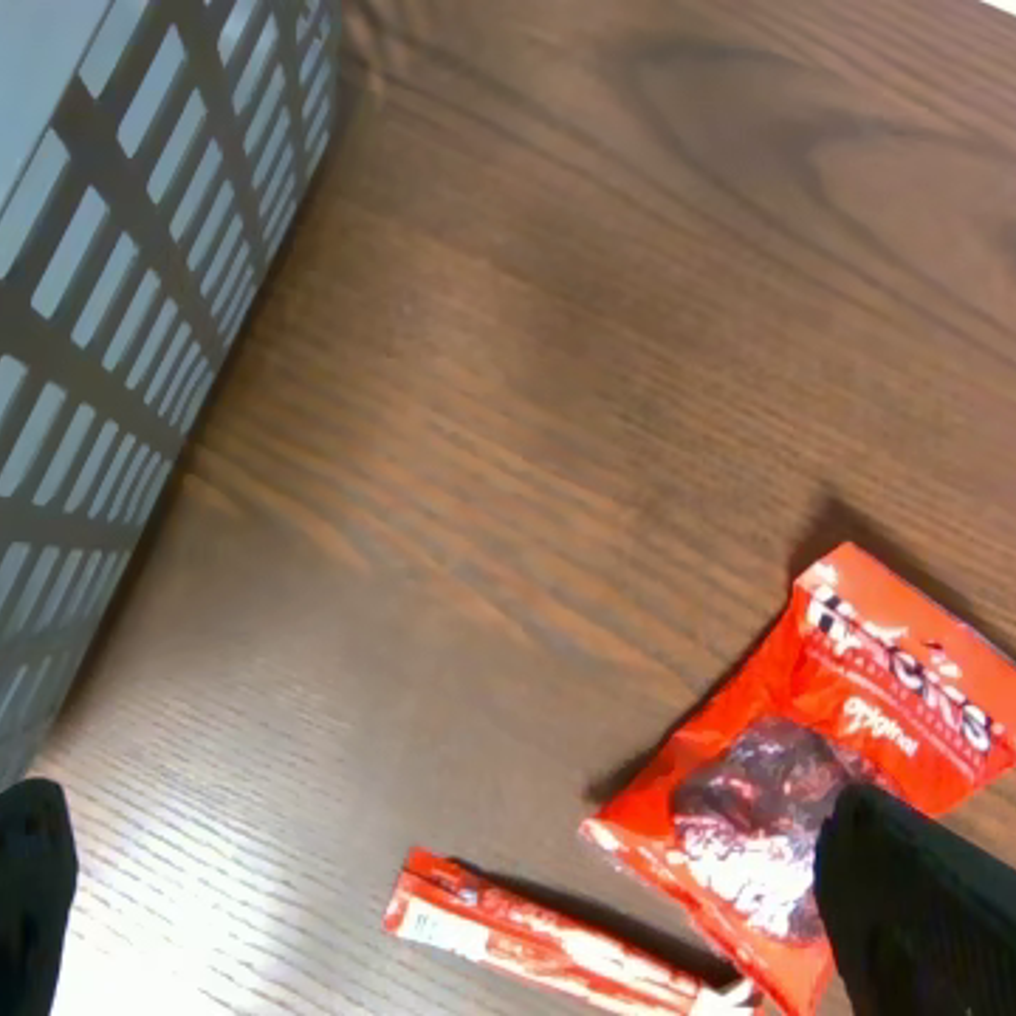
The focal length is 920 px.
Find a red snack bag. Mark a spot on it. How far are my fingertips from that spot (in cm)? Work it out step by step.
Where the fingertips would meet: pixel (429, 833), depth ≈ 9.5 cm
Red snack bag: pixel (873, 695), depth ≈ 34.6 cm
Forward = object depth − fingertip depth = 34.6 − 9.5 = 25.1 cm
Right of the fingertips ≈ 16.6 cm
Down from the fingertips ≈ 3.7 cm
Straight-line distance = √(forward² + right² + down²) = √(25.1² + 16.6² + 3.7²) = 30.3 cm
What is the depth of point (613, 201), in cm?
40.1
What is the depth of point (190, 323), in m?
0.275
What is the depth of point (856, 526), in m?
0.387
